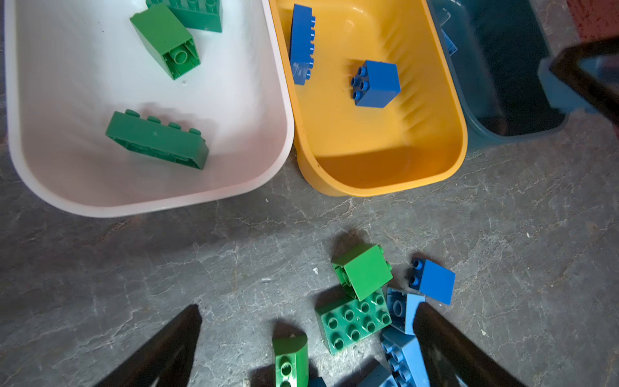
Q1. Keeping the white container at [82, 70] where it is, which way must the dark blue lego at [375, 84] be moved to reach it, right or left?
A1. Left

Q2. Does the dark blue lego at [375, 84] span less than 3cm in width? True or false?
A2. False

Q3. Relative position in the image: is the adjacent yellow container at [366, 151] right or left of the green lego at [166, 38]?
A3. Right

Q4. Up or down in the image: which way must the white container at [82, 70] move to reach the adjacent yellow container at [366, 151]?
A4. Down

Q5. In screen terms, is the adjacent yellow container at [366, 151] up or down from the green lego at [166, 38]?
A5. Down

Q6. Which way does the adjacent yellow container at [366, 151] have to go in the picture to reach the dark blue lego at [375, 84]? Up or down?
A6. Up

